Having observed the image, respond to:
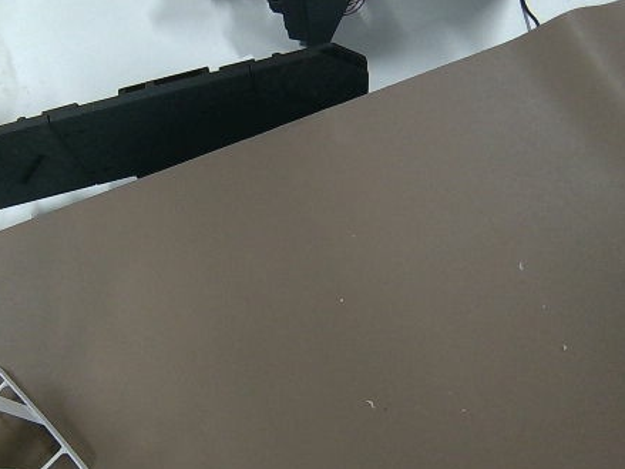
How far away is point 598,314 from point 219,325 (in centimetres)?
29.8

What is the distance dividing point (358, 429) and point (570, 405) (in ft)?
0.517

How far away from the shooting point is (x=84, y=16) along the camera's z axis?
0.818 metres

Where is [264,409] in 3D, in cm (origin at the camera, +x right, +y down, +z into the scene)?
(-3.8, 13.7, 51.1)

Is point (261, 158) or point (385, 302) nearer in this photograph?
point (385, 302)

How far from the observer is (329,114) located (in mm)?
614

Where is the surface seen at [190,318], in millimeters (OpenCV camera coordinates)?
(-102, 70, 545)

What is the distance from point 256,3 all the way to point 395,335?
1.535 feet

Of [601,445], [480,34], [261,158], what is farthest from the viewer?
[480,34]

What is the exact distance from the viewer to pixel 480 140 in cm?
59.6

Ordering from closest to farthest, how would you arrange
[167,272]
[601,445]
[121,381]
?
[601,445], [121,381], [167,272]

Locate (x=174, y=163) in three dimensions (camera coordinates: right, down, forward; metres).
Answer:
(-0.138, -0.071, 0.660)

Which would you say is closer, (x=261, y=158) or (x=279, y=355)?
(x=279, y=355)

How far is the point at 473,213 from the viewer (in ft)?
1.864

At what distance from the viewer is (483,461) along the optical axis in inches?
19.21

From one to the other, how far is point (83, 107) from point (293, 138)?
189 millimetres

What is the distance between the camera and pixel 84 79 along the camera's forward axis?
0.778 meters

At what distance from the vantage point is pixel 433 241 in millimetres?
560

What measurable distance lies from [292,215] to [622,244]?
268mm

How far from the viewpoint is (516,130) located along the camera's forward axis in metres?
0.597

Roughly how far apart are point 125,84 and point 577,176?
1.633 feet

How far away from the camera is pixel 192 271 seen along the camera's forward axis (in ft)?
1.841
